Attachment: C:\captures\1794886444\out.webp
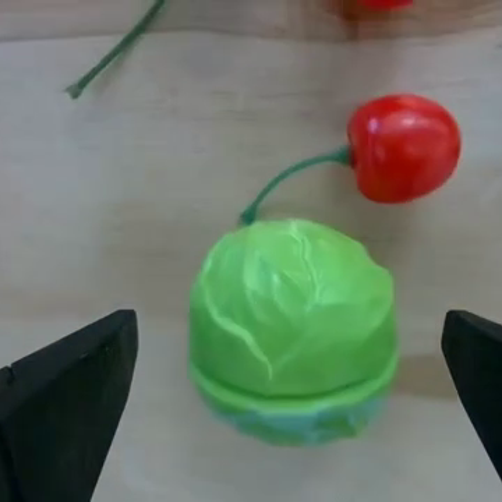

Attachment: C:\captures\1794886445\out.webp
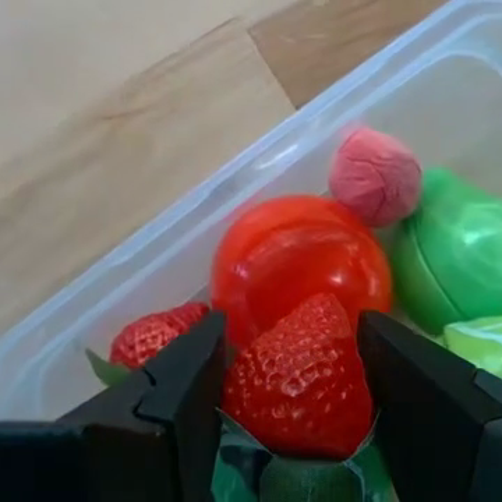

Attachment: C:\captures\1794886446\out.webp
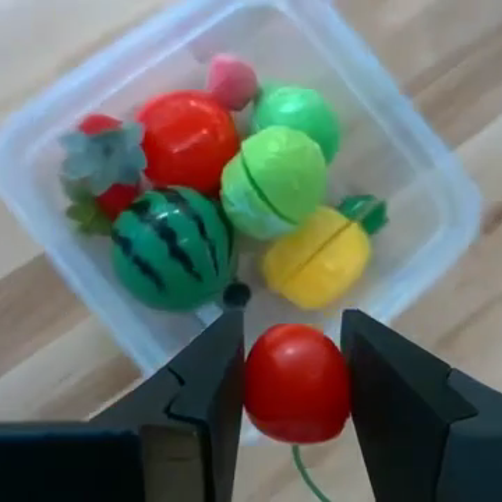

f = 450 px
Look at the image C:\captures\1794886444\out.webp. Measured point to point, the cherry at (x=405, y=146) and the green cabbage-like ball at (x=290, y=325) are 46 mm apart.
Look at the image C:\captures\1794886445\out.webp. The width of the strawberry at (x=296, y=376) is 27 mm.
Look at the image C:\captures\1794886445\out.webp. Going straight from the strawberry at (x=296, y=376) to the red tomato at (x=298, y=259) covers 40 mm.
